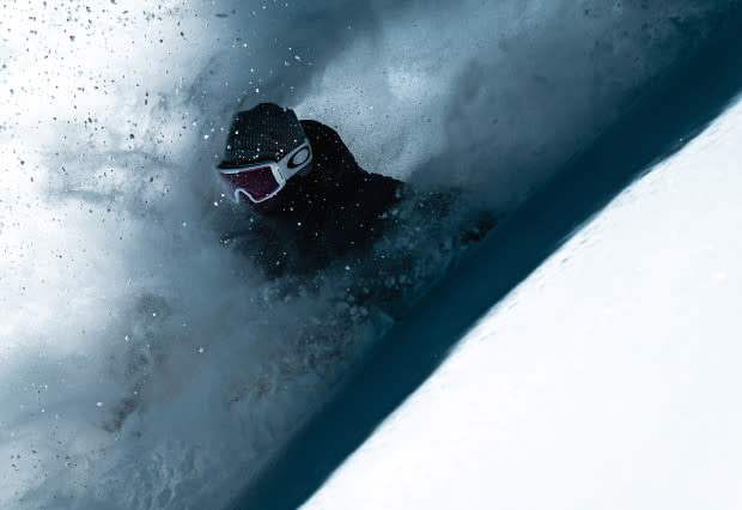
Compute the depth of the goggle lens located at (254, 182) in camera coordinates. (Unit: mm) 1627 millimetres.
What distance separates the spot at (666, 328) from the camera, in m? 1.029 metres.
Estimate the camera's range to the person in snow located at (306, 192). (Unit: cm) 171.3 centimetres.
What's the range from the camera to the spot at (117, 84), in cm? 186.1 centimetres.
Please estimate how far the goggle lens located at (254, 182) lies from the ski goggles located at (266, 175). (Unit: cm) 4.3 centimetres.
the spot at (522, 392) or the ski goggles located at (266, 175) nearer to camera The spot at (522, 392).
